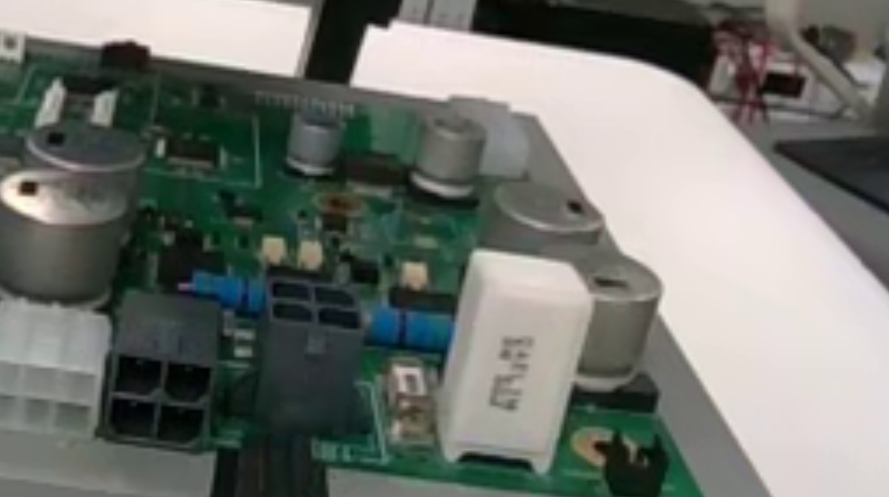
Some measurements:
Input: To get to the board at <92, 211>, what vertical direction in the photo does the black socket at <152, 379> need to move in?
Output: up
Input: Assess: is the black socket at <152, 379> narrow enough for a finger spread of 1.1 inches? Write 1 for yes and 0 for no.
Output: 1
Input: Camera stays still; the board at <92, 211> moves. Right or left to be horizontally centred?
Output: right
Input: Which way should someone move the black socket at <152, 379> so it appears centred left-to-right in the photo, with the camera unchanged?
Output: right
